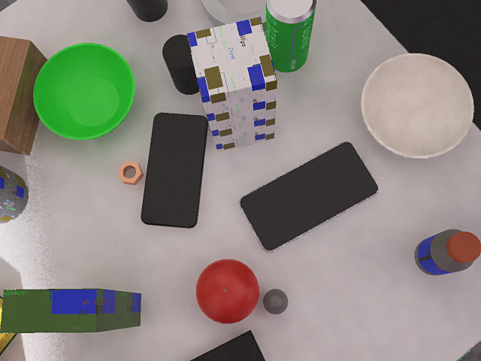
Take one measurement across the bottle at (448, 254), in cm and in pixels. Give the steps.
Actual span ~ 4.3 cm
Endpoints: (443, 231), (452, 272)
Apparent span = sqrt((452 - 443)**2 + (272 - 231)**2) = 42 px
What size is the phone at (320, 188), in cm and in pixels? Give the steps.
Actual span ~ 15.7 cm
Endpoints: (251, 227), (365, 164)
Apparent span = sqrt((365 - 251)**2 + (227 - 164)**2) = 130 px
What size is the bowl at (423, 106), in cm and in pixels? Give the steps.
Actual span ~ 12.8 cm
Endpoints: (361, 106), (473, 106)
Apparent span = 473 - 361 = 112 px
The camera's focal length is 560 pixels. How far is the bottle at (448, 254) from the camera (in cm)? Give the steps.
Depth = focal length * actual span / apparent span = 560 * 4.3 / 42 = 57.3 cm
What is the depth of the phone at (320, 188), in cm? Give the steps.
Depth = focal length * actual span / apparent span = 560 * 15.7 / 130 = 67.6 cm
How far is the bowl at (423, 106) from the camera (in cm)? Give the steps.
Depth = focal length * actual span / apparent span = 560 * 12.8 / 112 = 64.0 cm
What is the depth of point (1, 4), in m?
1.564
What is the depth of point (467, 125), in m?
0.645
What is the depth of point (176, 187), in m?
0.673
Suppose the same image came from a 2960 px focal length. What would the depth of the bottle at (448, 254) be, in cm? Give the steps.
Depth = focal length * actual span / apparent span = 2960 * 4.3 / 42 = 303.0 cm
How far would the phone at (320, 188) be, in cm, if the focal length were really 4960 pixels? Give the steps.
Depth = focal length * actual span / apparent span = 4960 * 15.7 / 130 = 599.0 cm
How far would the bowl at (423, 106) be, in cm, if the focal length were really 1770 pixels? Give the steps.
Depth = focal length * actual span / apparent span = 1770 * 12.8 / 112 = 202.3 cm
